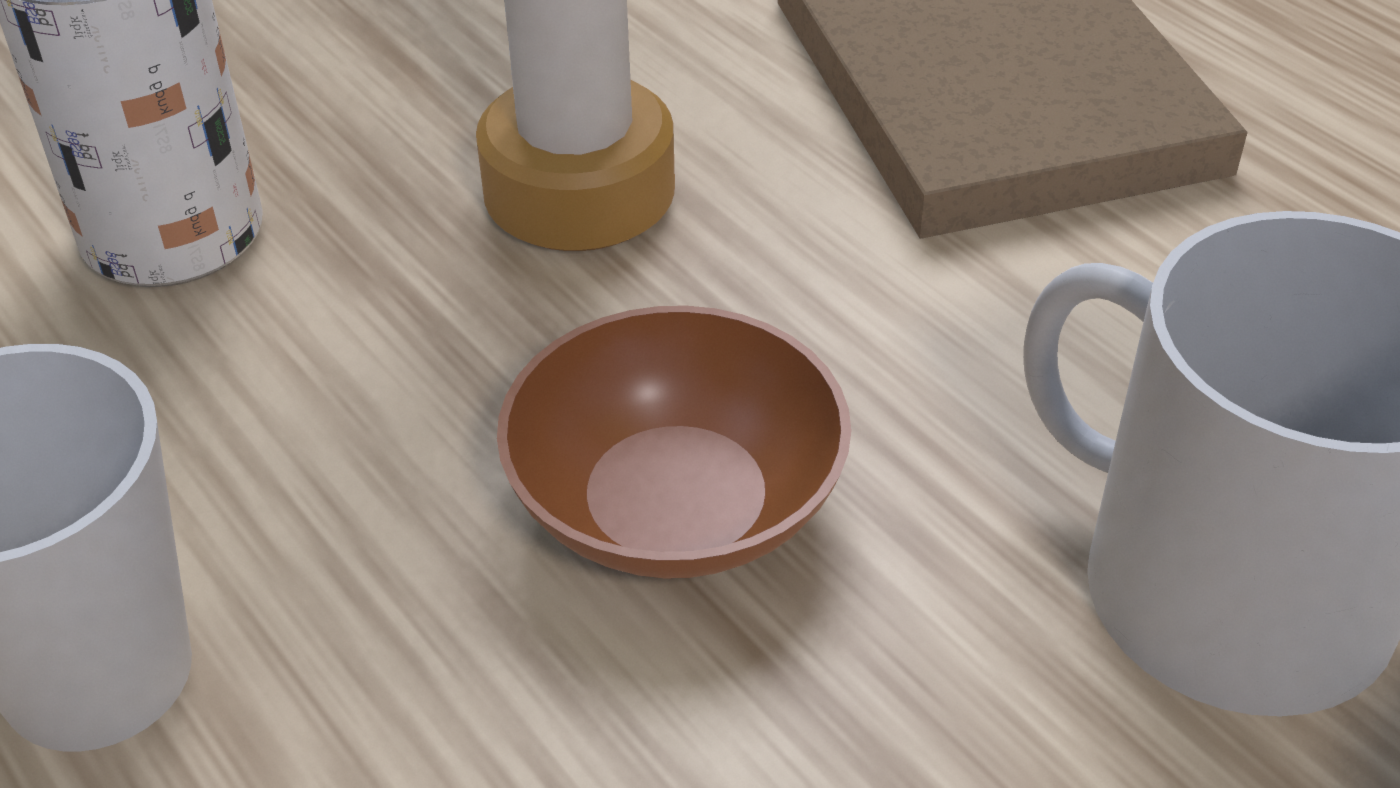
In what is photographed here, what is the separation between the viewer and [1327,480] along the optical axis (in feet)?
1.332

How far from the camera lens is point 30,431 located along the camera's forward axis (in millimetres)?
461

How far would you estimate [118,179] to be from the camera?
0.566 m

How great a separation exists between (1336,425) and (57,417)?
1.185ft

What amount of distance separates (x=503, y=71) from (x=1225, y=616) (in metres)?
0.381

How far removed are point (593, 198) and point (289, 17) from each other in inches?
8.34

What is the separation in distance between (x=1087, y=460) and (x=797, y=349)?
9.4 cm

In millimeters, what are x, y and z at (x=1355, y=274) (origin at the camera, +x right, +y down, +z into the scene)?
(179, -33, 466)

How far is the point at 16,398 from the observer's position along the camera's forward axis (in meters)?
0.454

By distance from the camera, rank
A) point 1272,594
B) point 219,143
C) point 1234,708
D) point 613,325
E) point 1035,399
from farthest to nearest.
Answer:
point 219,143 > point 613,325 > point 1035,399 > point 1234,708 > point 1272,594

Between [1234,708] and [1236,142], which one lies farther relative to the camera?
[1236,142]

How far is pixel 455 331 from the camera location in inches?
23.10

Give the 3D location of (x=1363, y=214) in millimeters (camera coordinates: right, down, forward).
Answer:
(243, -66, 627)

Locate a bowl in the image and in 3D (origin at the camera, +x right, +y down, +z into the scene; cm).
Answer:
(674, 439), at (-0.8, 1.4, 54.4)

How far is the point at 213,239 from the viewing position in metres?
0.596

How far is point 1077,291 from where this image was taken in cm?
47.2

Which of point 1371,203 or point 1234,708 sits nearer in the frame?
point 1234,708

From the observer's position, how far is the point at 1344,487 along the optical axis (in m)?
0.406
